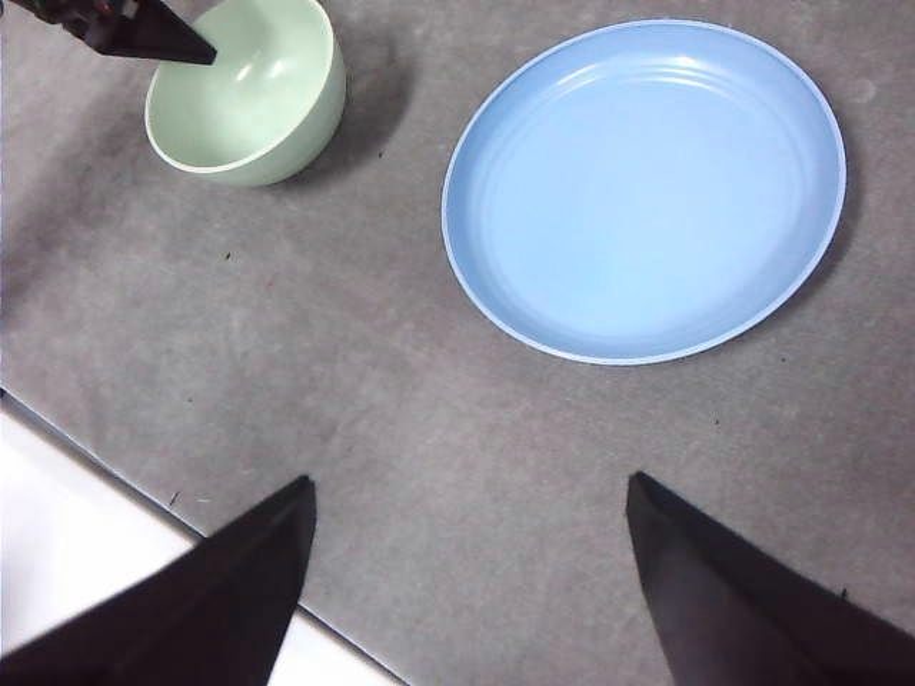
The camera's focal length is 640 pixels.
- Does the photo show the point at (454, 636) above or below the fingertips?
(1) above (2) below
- (2)
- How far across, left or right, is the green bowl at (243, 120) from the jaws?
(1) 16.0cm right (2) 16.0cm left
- (2)
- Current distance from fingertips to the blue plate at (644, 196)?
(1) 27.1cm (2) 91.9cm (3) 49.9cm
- (1)
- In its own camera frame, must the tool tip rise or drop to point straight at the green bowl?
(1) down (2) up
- (2)
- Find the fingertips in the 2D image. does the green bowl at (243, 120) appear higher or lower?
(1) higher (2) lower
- (1)
